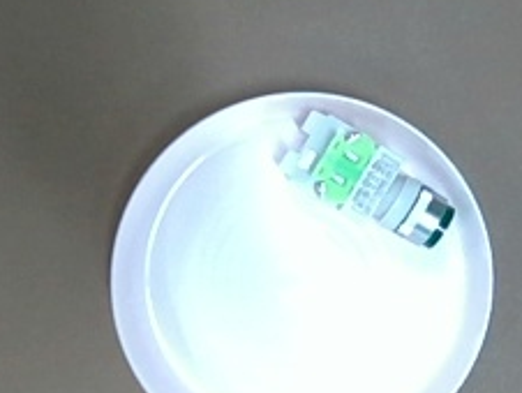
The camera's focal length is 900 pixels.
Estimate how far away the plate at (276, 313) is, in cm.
44.2
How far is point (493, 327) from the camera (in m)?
0.452
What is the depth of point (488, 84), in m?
0.437
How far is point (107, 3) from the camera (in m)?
0.434
